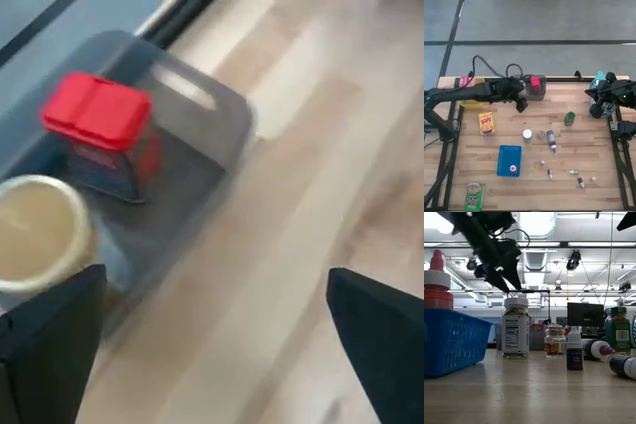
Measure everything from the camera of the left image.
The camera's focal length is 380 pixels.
Operator: Before grasping the red-lidded container at pixel (98, 117), what lateral and vertical alignment move is needed?
Robot: Left: 6.4 centimeters, up: 3.1 centimeters.
Operator: Which is nearer to the fingertips of the gripper, the bin at pixel (192, 187) or the tan-lidded jar at pixel (27, 229)?
Robot: The tan-lidded jar.
Operator: How far ahead, along the approach direction, is the red-lidded container at pixel (98, 117) from the gripper fingers?
Robot: 14.7 centimeters.
